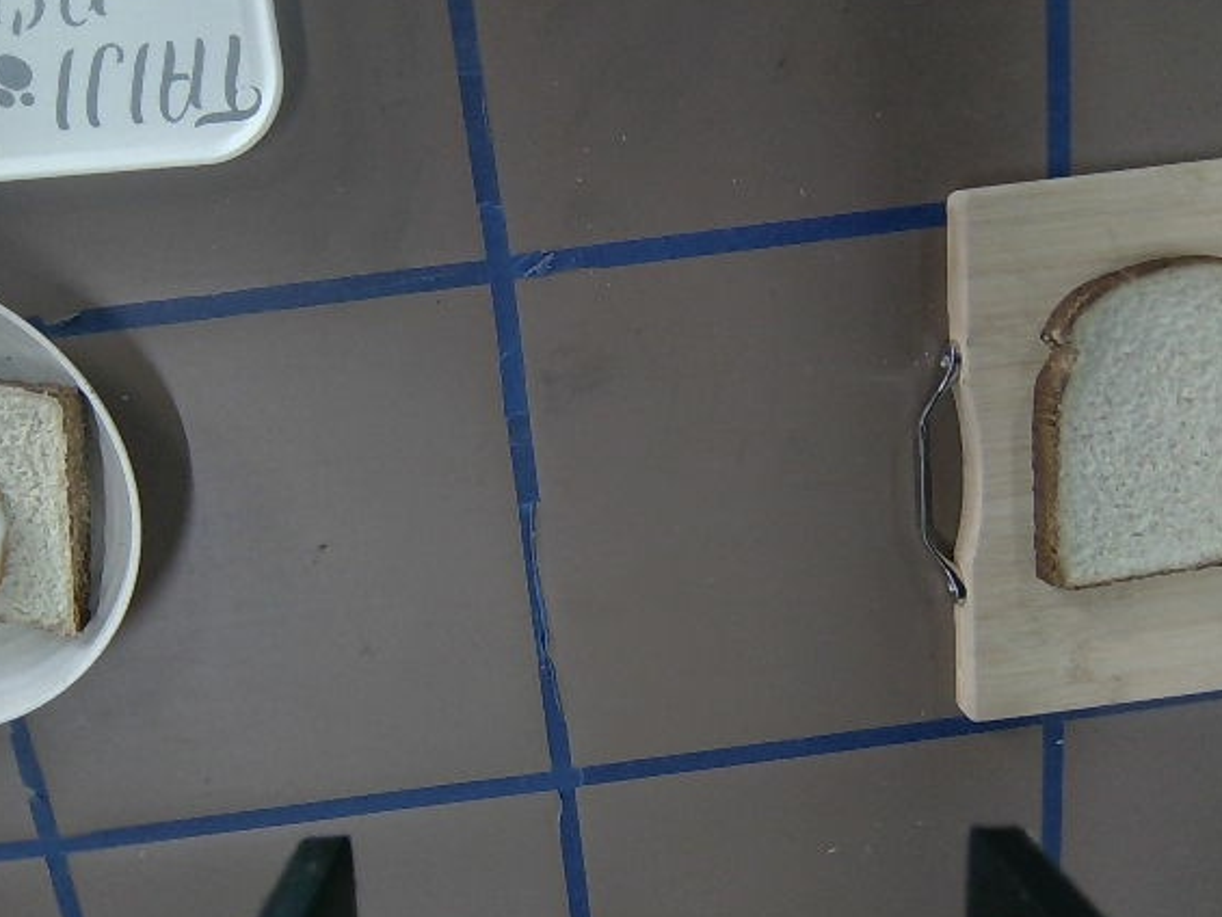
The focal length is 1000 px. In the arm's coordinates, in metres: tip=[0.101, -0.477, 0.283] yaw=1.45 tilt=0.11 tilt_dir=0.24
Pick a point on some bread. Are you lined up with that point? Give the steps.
Bread: at (1149, 403)
Going straight down, the gripper lands at: (582, 494)
Error right in the picture ~ 0.238 m
Error up in the picture ~ 0.039 m
Picture right, in the arm's axes = (cos(yaw), sin(yaw)) = (cos(1.45), sin(1.45)) = (0.121, 0.993)
Picture up, in the arm's axes = (-sin(yaw), cos(yaw)) = (-0.993, 0.121)
Move = error right * picture right + error up * picture up = 0.238 * (0.121, 0.993) + 0.039 * (-0.993, 0.121) = (-0.010, 0.241) m
Target = tip + move = (0.101, -0.477) + (-0.010, 0.241) = (0.091, -0.236) m
Length of the move = sqrt((-0.010)**2 + 0.241**2) = 0.241 m
Lined up (within 0.02 m)? 0.241 >= 0.02, so no
